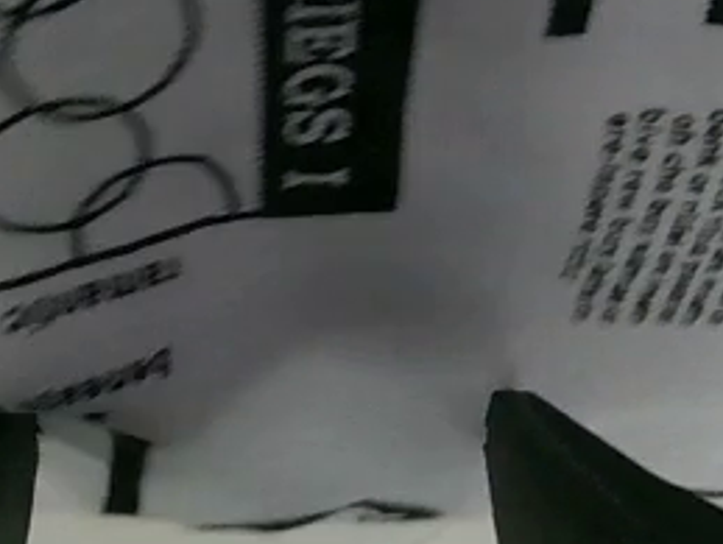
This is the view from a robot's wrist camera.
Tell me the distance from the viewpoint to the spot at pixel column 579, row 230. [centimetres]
The camera is 13.4 cm from the spot at pixel column 579, row 230.
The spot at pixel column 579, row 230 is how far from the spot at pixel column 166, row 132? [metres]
The distance is about 0.051 m.
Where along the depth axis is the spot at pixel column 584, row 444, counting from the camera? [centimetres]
Somewhere near 12.2 cm.
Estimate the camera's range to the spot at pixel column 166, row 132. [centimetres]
Approximately 11.8 cm.
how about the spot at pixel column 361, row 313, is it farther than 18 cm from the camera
no
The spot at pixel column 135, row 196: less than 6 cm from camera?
no
